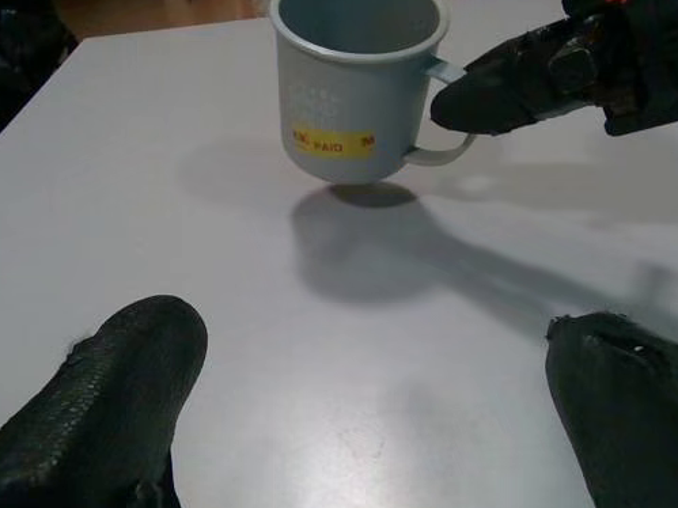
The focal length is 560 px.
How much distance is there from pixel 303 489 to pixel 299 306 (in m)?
0.095

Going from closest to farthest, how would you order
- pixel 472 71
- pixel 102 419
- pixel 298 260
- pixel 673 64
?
pixel 102 419, pixel 673 64, pixel 472 71, pixel 298 260

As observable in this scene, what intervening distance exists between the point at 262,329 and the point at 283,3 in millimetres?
154

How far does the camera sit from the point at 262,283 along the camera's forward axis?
0.287 metres

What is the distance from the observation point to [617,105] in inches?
7.93

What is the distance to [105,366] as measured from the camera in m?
0.070

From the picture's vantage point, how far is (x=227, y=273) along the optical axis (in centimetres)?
29.3

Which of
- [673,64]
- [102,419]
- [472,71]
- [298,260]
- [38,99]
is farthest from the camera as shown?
[38,99]

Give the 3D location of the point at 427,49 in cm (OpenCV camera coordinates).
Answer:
(3.9, -8.9, 24.7)

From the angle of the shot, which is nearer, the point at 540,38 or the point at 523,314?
the point at 540,38

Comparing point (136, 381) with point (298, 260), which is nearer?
point (136, 381)

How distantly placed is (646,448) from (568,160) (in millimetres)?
301

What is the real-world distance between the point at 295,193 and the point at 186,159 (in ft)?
0.300

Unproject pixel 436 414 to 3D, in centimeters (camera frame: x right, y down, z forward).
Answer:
(4.0, 6.6, 22.2)

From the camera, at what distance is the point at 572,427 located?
0.092 meters

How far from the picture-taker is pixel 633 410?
3.00 inches

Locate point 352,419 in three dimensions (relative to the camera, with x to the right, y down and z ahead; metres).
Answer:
(0.006, 0.068, 0.224)

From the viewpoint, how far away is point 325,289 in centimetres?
28.1

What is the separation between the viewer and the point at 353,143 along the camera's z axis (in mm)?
273

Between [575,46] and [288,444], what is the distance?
0.588 feet

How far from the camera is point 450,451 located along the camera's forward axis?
0.209 metres

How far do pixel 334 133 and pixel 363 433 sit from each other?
14.0cm
